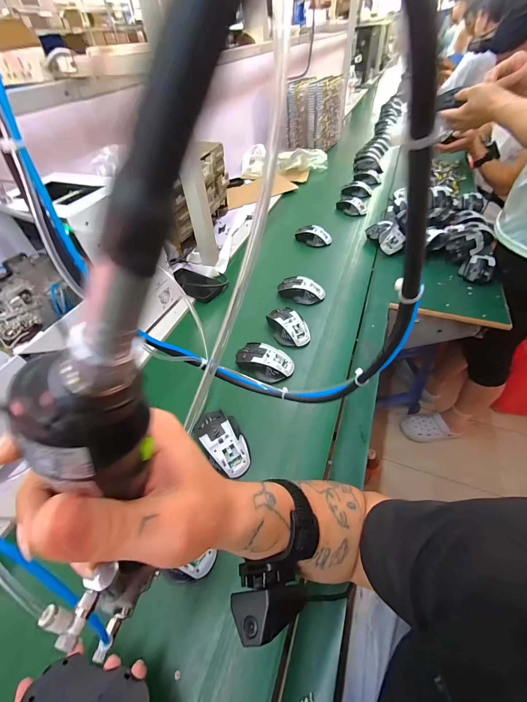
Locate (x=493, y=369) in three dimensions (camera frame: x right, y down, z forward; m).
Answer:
(0.748, 0.059, 0.939)

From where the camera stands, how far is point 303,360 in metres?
0.608

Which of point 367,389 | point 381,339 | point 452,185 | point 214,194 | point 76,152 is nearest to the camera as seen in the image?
point 367,389

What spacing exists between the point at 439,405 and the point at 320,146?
4.670 feet

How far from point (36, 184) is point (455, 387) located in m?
1.444

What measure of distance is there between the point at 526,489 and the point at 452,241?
122.7 centimetres

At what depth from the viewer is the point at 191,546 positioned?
133mm

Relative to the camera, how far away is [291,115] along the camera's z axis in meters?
1.441

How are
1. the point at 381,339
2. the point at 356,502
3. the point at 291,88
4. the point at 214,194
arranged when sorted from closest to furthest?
1. the point at 356,502
2. the point at 381,339
3. the point at 214,194
4. the point at 291,88

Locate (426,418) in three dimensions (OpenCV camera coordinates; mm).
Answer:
(703, 291, 1240)

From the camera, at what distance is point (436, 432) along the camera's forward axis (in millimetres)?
1216

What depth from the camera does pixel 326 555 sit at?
0.252m

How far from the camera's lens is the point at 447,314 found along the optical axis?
0.645 meters

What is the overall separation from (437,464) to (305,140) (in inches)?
66.37

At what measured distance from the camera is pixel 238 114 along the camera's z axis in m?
1.378

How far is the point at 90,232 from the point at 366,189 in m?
1.033

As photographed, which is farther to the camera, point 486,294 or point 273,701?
point 486,294

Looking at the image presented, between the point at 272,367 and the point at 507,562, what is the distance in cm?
42.0

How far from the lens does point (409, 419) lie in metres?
1.269

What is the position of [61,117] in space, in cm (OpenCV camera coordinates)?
(-43.7, -50.4, 62.2)

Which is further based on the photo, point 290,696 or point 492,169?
point 492,169

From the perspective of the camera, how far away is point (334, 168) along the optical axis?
4.958 feet

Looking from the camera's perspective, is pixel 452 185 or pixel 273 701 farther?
pixel 452 185
